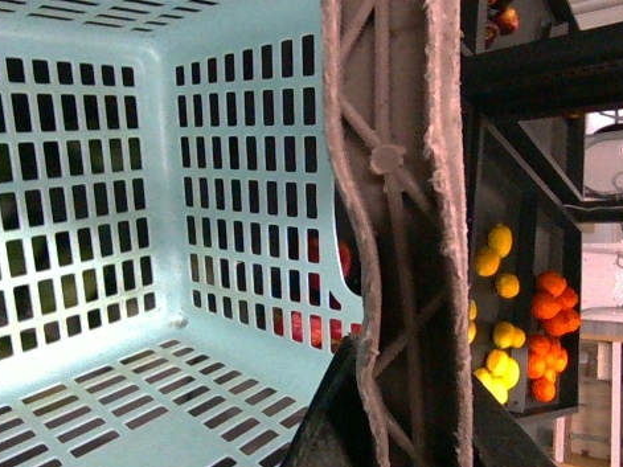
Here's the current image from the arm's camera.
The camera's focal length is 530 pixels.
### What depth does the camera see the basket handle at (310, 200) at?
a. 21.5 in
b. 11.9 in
b

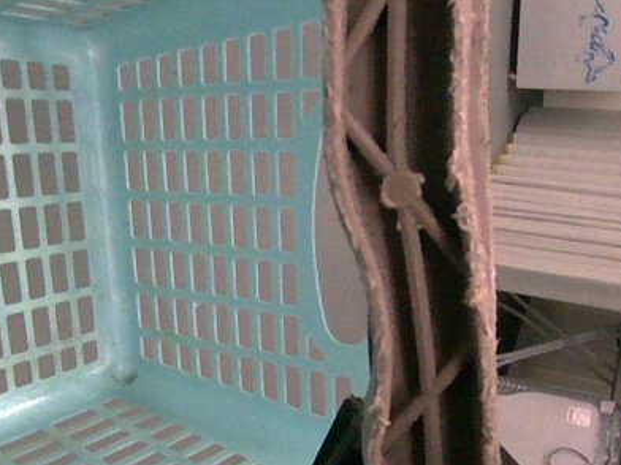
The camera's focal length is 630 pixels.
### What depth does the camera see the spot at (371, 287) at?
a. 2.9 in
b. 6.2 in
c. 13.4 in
a

